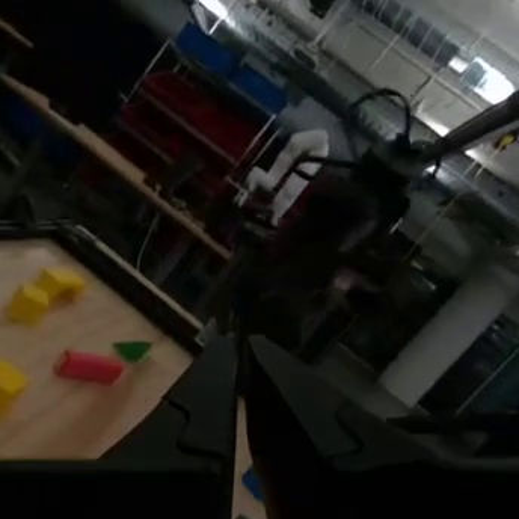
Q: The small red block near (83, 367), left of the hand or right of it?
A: left
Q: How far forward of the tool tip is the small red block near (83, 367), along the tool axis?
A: 32.5 cm
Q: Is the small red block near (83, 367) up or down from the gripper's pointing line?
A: down
